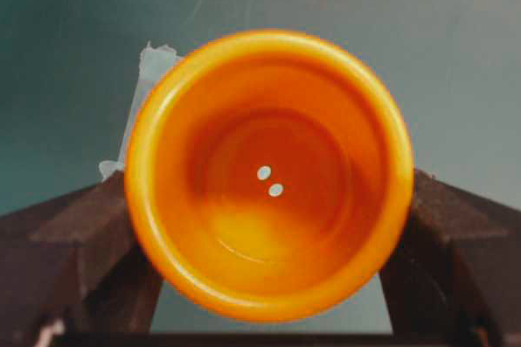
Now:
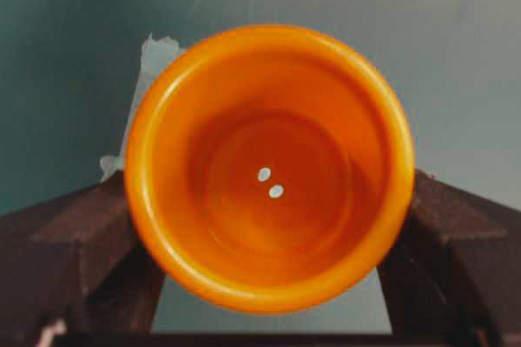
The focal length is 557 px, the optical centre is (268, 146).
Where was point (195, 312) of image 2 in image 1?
[191, 313]
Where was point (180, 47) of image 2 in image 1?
[177, 55]
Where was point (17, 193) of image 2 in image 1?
[18, 197]
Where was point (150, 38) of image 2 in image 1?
[149, 46]
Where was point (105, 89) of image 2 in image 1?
[104, 95]
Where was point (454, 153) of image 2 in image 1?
[445, 159]
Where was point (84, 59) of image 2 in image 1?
[84, 66]
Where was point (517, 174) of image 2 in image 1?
[506, 180]
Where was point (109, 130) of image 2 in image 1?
[108, 136]
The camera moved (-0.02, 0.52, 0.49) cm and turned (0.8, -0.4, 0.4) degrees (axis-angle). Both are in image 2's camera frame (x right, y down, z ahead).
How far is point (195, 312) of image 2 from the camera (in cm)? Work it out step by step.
Same point in image 1: (191, 313)
Lens distortion: small
Corrected for the turn = (191, 313) rotated by (-0.8, 0.4, -0.4) degrees = (196, 322)
Parallax in y = 322 - 312 = 10 px
Pixels from centre = 322 - 146 = 176 px
Depth = (focal length * move down - pixels from centre * move ahead) / parallax = (557 * 0.52 - 176 * 0.49) / 10 = (289.64 - 86.24) / 10 = 203.4 / 10 = 20.3 cm
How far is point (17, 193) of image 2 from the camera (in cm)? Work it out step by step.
Same point in image 1: (18, 197)
Lens distortion: small
Corrected for the turn = (18, 197) rotated by (-0.8, 0.4, -0.4) degrees = (23, 206)
Parallax in y = 206 - 193 = 13 px
Pixels from centre = 206 - 146 = 60 px
Depth = (focal length * move down - pixels from centre * move ahead) / parallax = (557 * 0.52 - 60 * 0.49) / 13 = (289.64 - 29.4) / 13 = 260.24 / 13 = 20.0 cm
